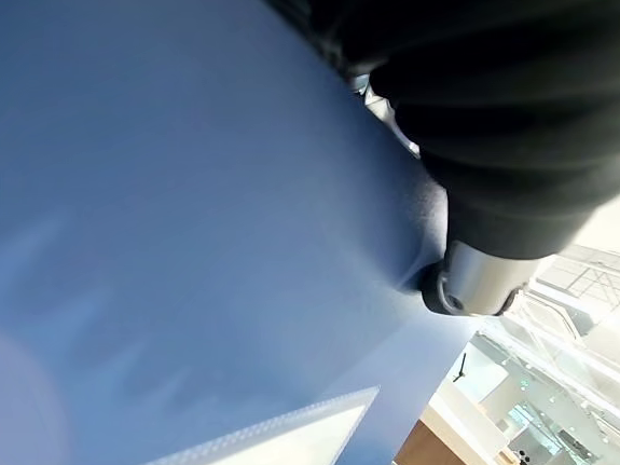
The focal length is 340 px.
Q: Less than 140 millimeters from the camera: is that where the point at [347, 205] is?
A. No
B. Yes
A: B
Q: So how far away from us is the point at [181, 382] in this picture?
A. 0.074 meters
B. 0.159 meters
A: A
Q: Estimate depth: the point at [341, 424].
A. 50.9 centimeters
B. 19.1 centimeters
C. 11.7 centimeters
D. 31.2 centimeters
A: C
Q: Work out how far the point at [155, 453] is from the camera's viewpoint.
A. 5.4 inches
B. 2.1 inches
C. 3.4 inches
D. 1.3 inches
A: C
